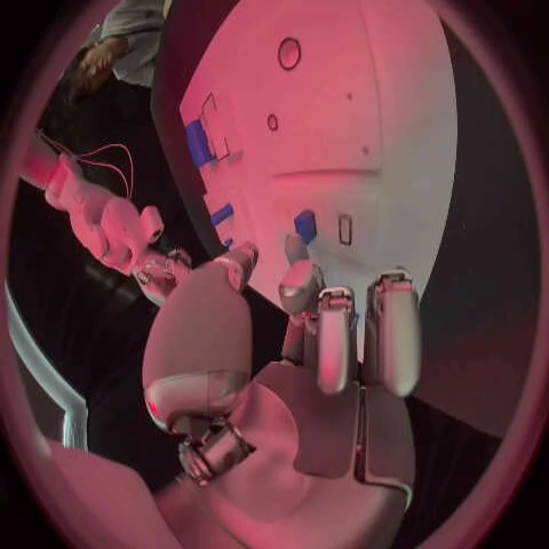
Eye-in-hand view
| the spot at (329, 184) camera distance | 126 mm. |
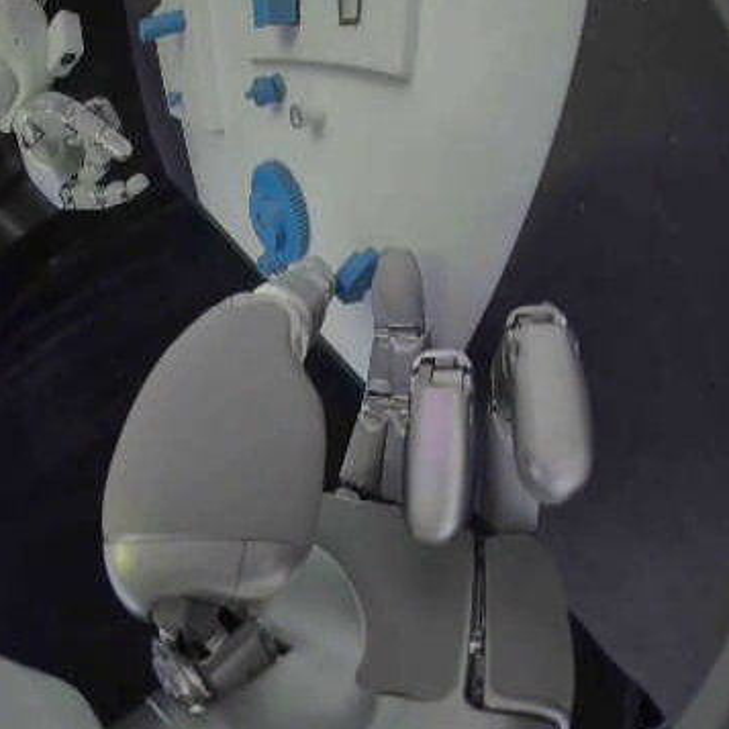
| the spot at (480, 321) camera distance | 138 mm. |
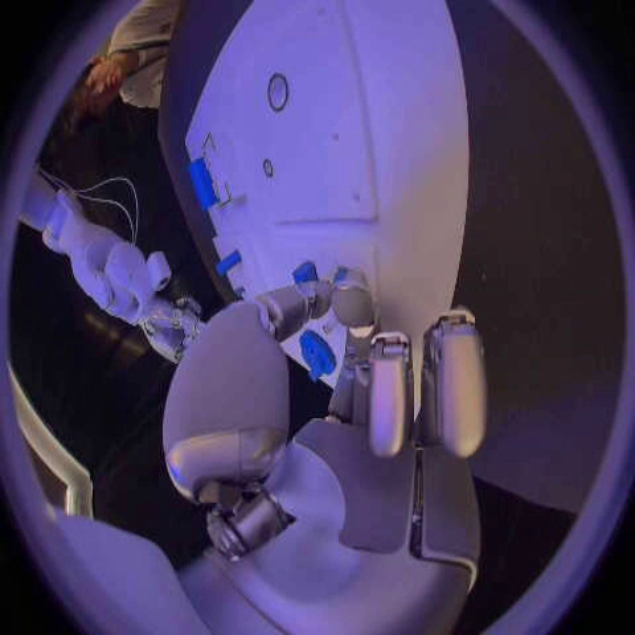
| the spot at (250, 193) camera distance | 176 mm. |
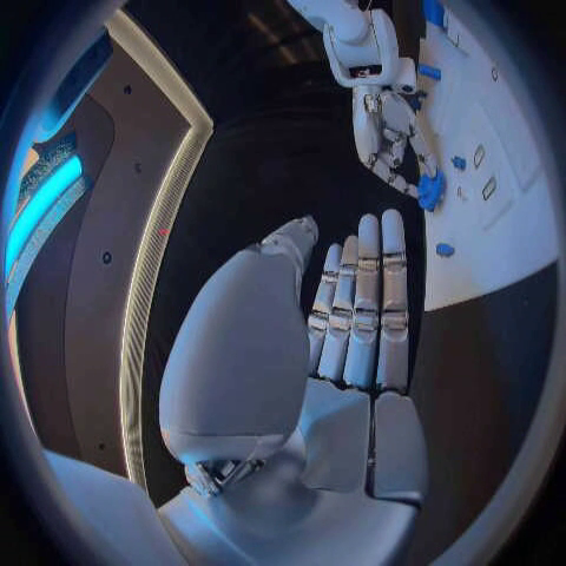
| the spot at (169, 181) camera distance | 1009 mm. |
